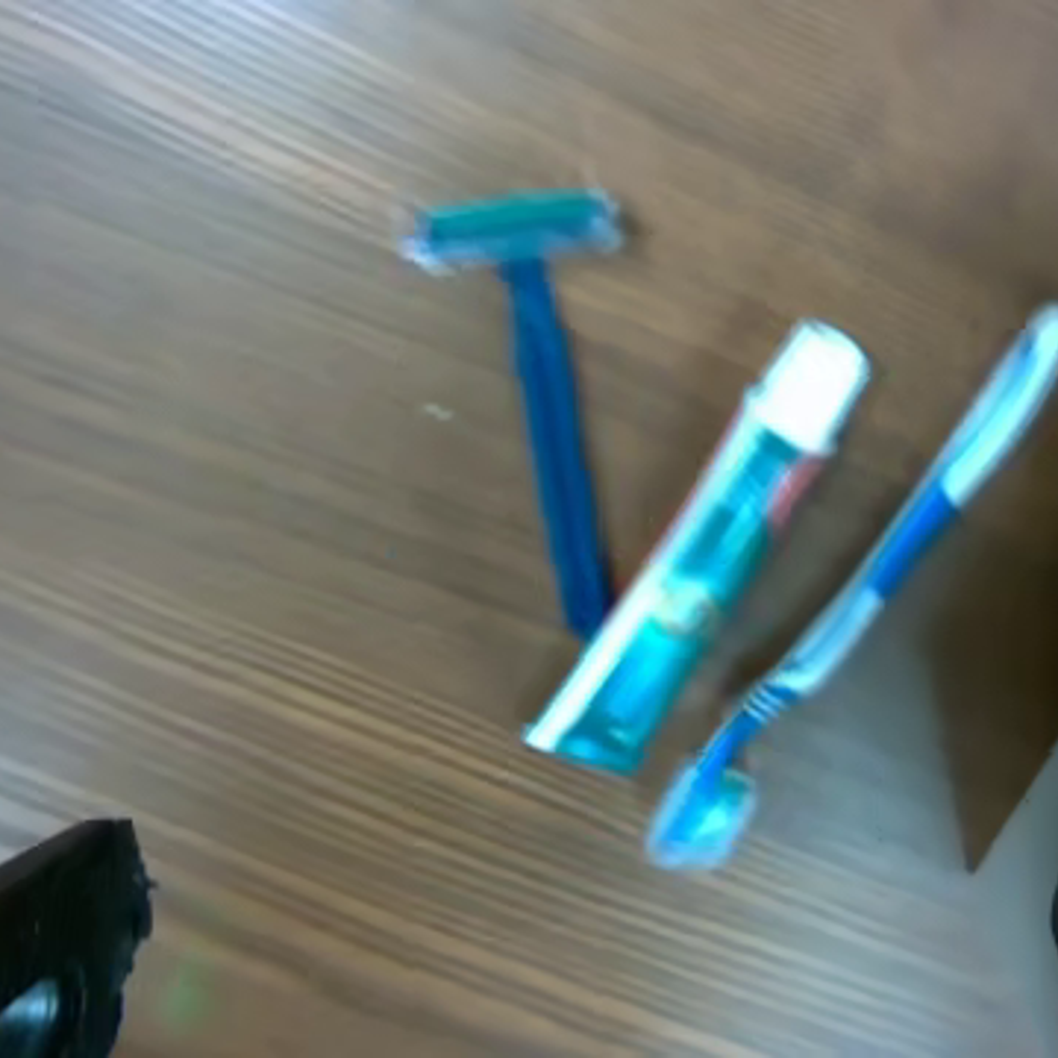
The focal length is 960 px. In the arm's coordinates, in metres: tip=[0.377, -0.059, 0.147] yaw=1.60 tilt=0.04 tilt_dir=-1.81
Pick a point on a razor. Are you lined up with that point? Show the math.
Razor: at (539, 357)
Where the gripper would land: (630, 393)
Offset right in the picture ~ -0.022 m
Offset up in the picture ~ 0.011 m
Picture right, in the arm's axes = (cos(yaw), sin(yaw)) = (cos(1.60), sin(1.60)) = (-0.029, 1.000)
Picture up, in the arm's axes = (-sin(yaw), cos(yaw)) = (-1.000, -0.029)
Move = offset right * picture right + offset up * picture up = -0.022 * (-0.029, 1.000) + 0.011 * (-1.000, -0.029) = (-0.010, -0.022) m
Goal = tip + move = (0.377, -0.059) + (-0.010, -0.022) = (0.367, -0.081) m
Length of the move = sqrt((-0.010)**2 + (-0.022)**2) = 0.024 m
Lined up (within 0.02 m)? 0.024 >= 0.02, so no
